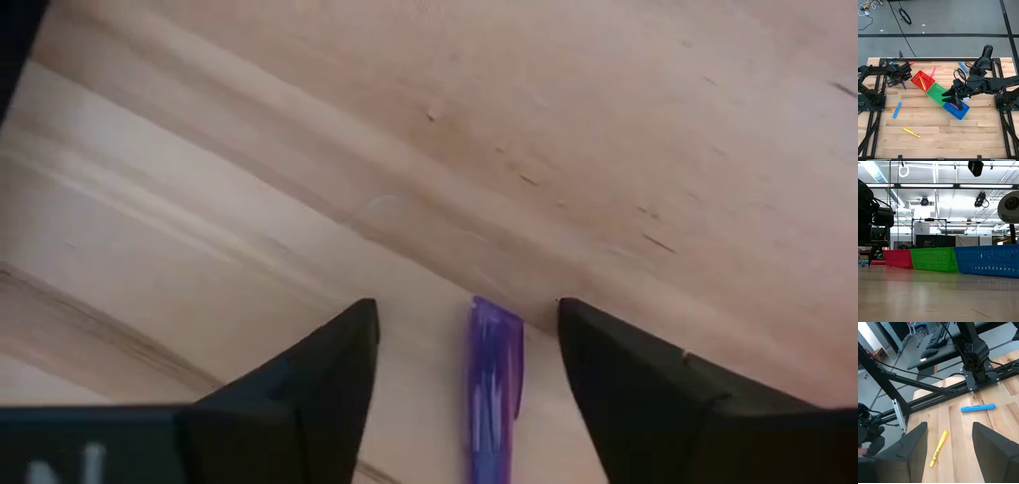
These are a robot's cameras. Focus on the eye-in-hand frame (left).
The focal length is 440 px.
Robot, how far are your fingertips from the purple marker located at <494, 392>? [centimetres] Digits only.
2.0
